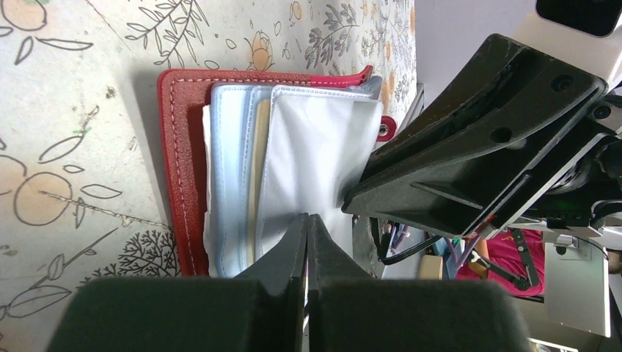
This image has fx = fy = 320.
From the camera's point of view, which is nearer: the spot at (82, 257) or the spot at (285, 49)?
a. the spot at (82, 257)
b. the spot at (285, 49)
a.
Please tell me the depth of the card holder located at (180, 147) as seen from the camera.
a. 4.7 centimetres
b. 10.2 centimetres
b.
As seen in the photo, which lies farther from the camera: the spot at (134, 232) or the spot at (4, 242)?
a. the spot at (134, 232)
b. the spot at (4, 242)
a.
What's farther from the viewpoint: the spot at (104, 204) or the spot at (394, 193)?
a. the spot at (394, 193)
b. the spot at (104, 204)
a.
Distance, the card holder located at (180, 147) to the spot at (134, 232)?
3.0 centimetres
